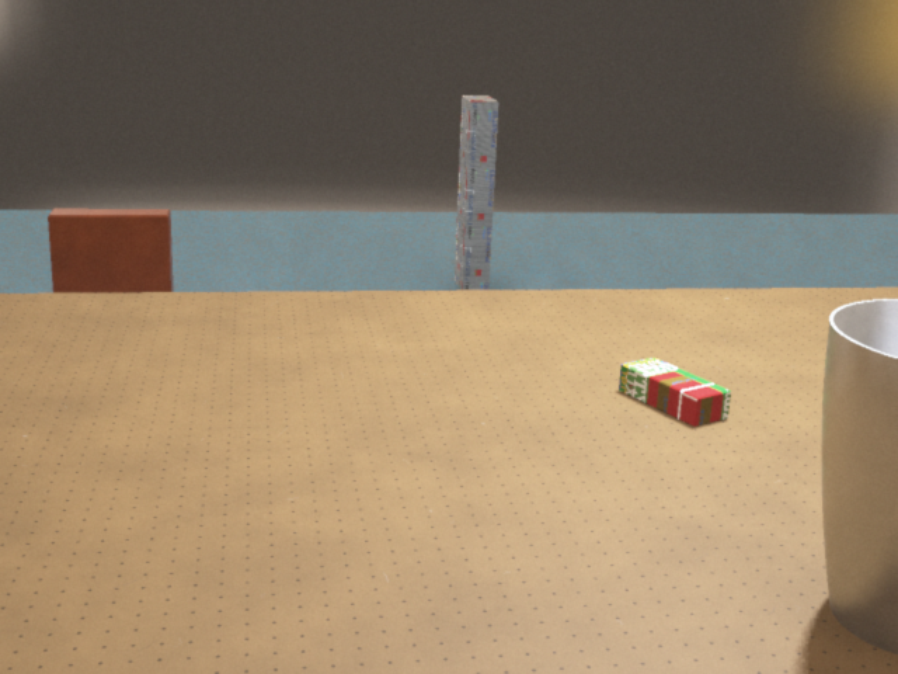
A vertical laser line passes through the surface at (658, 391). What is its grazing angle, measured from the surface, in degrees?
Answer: 1°
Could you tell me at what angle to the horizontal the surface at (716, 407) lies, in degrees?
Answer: 90°
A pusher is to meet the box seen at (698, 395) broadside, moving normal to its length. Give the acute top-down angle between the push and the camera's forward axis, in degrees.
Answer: 57°
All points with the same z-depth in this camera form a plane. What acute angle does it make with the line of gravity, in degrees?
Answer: 18°
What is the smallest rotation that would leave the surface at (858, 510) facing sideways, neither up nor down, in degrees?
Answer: 8°
